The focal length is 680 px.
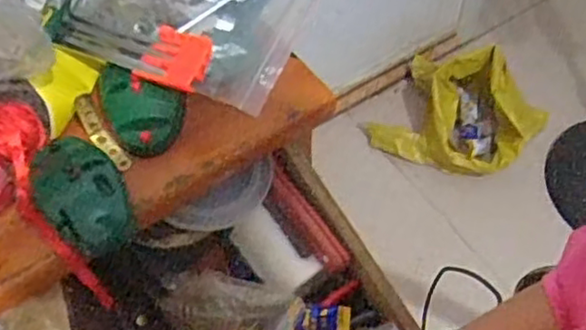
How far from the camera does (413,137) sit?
1.50 m

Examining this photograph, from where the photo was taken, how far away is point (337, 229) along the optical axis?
66.7 centimetres

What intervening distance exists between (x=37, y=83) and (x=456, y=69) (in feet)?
3.36

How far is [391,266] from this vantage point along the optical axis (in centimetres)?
142.2

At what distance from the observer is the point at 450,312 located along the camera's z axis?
1.35 metres

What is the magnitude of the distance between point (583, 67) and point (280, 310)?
139.3 cm

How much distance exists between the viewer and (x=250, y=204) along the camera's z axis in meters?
0.67

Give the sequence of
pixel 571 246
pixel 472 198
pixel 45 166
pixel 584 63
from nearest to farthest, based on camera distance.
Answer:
1. pixel 571 246
2. pixel 45 166
3. pixel 472 198
4. pixel 584 63

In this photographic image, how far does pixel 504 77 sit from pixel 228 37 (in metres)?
1.00

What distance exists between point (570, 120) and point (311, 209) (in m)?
1.09

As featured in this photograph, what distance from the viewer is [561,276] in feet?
1.43

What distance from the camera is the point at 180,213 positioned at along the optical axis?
64.1 centimetres

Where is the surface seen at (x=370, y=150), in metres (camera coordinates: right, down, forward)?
(0.174, -0.033, 1.509)

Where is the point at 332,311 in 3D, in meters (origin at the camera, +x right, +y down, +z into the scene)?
(0.038, 0.139, 0.648)

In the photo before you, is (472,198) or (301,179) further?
(472,198)

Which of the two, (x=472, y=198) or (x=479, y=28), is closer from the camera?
(x=472, y=198)

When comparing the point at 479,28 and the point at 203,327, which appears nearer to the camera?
the point at 203,327

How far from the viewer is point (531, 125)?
1.52 meters

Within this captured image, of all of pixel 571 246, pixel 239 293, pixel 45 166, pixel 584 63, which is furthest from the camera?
pixel 584 63

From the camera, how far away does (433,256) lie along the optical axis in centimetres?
142.7

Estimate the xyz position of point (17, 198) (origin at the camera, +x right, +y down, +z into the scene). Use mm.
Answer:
(-215, 26, 554)

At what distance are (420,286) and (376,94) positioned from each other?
48.3cm

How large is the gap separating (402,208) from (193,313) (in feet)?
2.83
